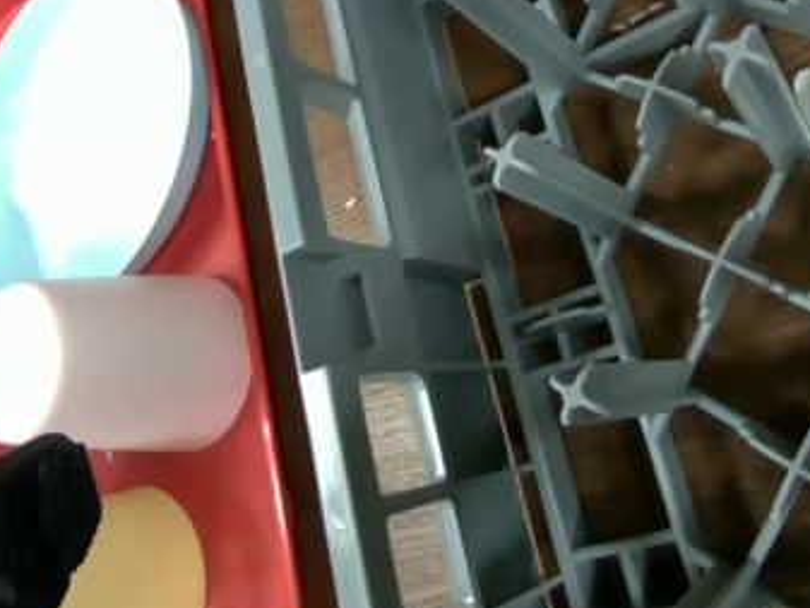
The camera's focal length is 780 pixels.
> How far must the arm move sideways so the gripper is aligned with the red tray at (x=224, y=481)?
left: 0.095 m
> Would you say the end effector should go up or down, in its camera view, to point directly at the red tray at (x=224, y=481)?
down
> Can you see if the blue bowl at (x=90, y=118) is left of the fingertips?
yep
> To get the tool pointing straight at the yellow cup at (x=138, y=580), which way do I go and by how much?
left: 0.120 m; down: 0.184 m
